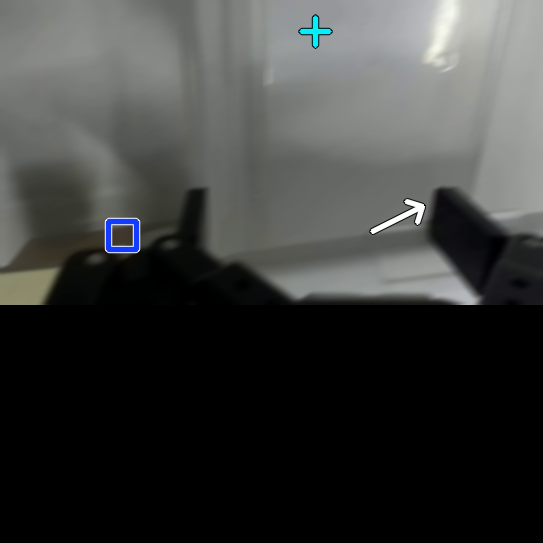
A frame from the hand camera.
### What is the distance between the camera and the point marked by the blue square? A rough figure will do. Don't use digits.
two hundred eighty-four millimetres

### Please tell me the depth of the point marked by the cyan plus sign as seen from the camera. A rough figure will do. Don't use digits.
two hundred forty-seven millimetres

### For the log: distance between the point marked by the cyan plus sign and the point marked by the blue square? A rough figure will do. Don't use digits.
one hundred eighty-seven millimetres

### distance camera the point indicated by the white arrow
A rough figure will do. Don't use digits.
three hundred ten millimetres

